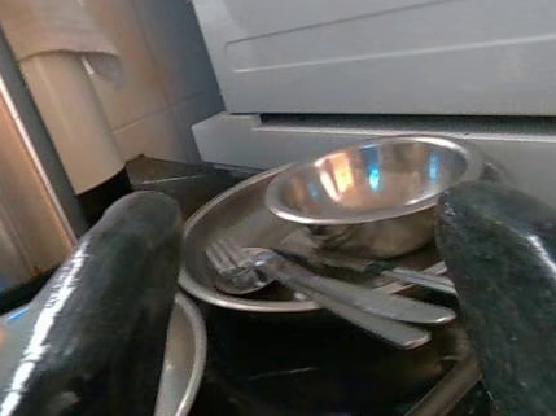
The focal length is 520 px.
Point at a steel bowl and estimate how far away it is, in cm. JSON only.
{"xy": [366, 197], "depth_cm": 32.1}
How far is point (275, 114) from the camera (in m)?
0.541
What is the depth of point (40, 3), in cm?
46.3
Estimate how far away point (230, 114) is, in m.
0.581
